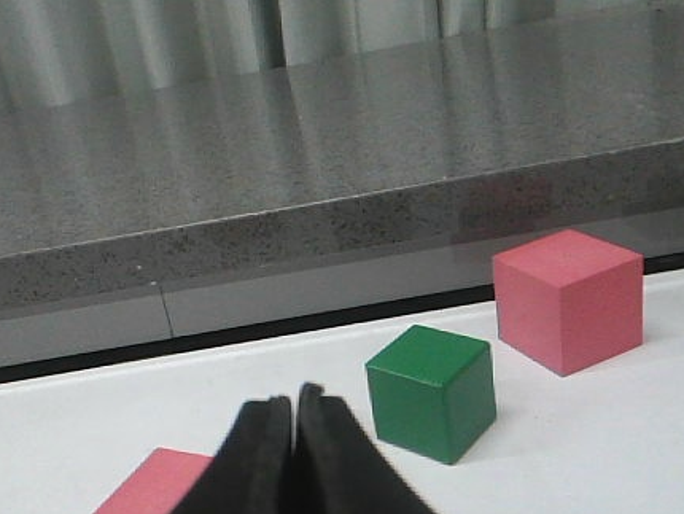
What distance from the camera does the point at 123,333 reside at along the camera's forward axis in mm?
549

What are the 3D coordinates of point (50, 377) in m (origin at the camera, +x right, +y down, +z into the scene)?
(-0.205, 0.085, 0.540)

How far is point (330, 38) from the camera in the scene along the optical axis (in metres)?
1.15

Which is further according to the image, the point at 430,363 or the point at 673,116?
the point at 673,116

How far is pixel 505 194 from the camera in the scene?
53.0 centimetres

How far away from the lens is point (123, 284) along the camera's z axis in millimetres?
526

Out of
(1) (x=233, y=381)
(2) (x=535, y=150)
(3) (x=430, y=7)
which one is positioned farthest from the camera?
(3) (x=430, y=7)

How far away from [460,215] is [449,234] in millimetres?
16

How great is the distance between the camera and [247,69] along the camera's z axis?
111.6 centimetres

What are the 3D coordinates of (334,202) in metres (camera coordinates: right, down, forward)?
(-0.005, -0.036, 0.517)

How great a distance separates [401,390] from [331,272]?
158 millimetres

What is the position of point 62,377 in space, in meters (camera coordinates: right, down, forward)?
(-0.196, 0.085, 0.539)

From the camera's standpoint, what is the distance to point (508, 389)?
460 mm

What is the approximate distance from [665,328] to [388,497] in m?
0.46

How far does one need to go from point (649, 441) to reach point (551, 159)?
198 mm

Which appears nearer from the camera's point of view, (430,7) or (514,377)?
(514,377)

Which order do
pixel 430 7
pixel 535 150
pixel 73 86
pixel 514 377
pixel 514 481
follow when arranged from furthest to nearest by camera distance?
pixel 430 7 → pixel 73 86 → pixel 535 150 → pixel 514 377 → pixel 514 481

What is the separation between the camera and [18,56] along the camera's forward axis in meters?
1.02

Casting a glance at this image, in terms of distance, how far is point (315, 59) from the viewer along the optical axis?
1.12 meters

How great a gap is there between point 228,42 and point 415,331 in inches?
30.81

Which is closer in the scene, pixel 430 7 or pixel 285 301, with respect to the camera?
pixel 285 301

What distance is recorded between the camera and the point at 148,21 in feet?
3.37

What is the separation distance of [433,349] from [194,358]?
19.5 cm
